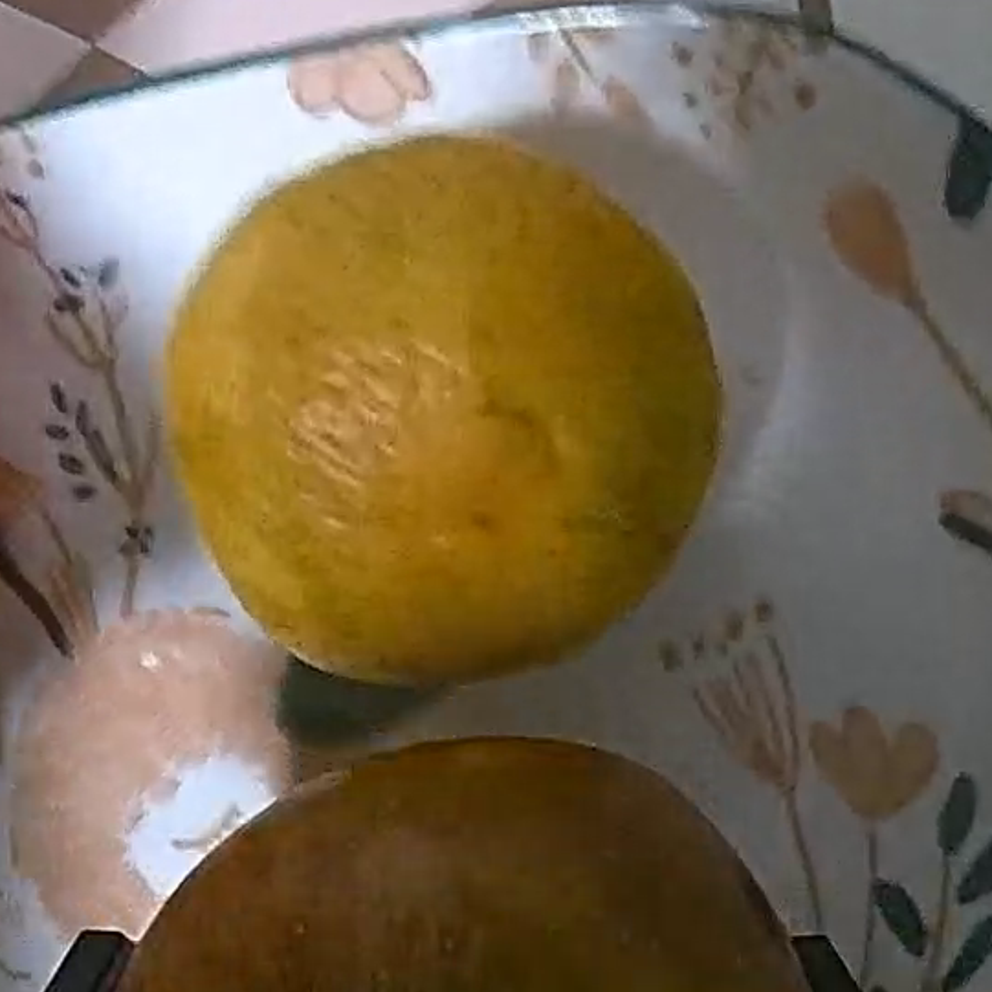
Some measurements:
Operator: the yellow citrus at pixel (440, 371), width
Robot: 5.3cm.
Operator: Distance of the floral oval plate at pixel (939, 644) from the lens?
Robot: 12.6cm.
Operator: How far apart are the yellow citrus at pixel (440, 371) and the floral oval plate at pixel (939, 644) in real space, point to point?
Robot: 6.9cm.
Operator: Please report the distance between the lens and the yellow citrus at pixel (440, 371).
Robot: 9.7cm.
